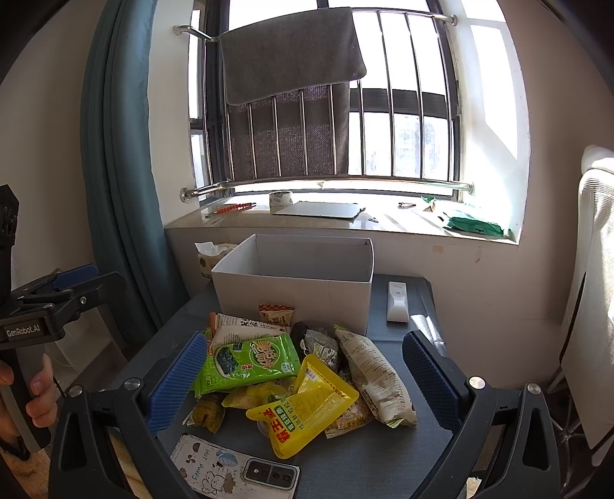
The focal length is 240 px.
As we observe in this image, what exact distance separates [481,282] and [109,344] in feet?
4.80

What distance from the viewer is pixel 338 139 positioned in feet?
2.94

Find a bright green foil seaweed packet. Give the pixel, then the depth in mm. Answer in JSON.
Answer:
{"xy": [250, 363], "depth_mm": 295}

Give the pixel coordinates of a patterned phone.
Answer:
(230, 470)

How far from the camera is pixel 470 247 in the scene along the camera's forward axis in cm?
51.6

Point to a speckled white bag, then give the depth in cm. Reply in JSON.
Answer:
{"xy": [374, 378], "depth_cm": 27.8}

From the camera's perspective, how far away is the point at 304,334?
0.34m

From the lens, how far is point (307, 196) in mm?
1047

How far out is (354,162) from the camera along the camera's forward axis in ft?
3.07

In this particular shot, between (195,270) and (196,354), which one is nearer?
(196,354)

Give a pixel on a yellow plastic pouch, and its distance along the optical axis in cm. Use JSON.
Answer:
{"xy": [307, 407], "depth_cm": 23.8}

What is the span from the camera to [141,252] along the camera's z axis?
0.66 metres

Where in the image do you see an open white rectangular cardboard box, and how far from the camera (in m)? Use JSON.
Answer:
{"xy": [296, 292], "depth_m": 0.391}

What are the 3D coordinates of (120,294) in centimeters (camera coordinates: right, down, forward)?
(-13.2, 2.1, 13.3)

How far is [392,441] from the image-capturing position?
222mm

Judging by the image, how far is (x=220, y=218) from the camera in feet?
2.64

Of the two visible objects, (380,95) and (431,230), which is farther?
(380,95)

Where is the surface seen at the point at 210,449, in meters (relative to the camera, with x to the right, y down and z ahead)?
(-0.116, 0.231, 0.212)

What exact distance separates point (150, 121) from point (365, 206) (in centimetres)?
88.5

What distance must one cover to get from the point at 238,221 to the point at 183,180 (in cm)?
42.4

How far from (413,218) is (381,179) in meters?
0.32

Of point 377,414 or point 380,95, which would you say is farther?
point 380,95
